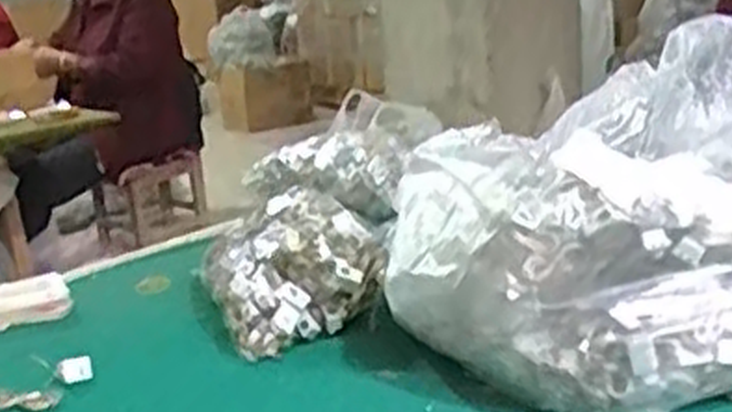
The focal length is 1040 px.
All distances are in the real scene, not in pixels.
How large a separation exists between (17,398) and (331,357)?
267 millimetres

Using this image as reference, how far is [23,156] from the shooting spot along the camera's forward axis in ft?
7.96

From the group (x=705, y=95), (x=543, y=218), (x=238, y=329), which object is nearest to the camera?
(x=543, y=218)

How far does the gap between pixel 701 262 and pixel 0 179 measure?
6.752 ft

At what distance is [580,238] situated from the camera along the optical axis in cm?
73.0

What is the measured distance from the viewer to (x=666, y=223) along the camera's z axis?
2.384 feet

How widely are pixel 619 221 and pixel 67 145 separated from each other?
2.04 m

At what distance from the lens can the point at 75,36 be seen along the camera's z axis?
273.5 centimetres

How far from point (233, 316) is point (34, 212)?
199.5 cm

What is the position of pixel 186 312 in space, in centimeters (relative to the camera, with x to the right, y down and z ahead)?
(-18.2, 10.9, 104.7)

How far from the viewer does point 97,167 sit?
9.186ft

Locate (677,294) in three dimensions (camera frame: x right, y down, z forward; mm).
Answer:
(216, 62, 732)

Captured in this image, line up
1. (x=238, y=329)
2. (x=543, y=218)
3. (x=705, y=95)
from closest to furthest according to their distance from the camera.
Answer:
(x=543, y=218)
(x=705, y=95)
(x=238, y=329)

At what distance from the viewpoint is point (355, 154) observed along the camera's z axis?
126.0 centimetres

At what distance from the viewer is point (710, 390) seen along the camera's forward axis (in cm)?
74.3

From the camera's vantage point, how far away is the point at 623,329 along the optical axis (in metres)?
0.73

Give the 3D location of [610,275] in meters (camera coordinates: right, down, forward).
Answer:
(0.170, 0.049, 0.732)

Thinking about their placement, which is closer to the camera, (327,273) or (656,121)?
(656,121)

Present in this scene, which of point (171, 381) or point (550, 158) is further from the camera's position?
point (171, 381)

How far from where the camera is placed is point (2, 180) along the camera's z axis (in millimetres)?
2473

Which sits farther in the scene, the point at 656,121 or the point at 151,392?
the point at 151,392

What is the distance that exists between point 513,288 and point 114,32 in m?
2.16

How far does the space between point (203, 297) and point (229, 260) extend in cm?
11.1
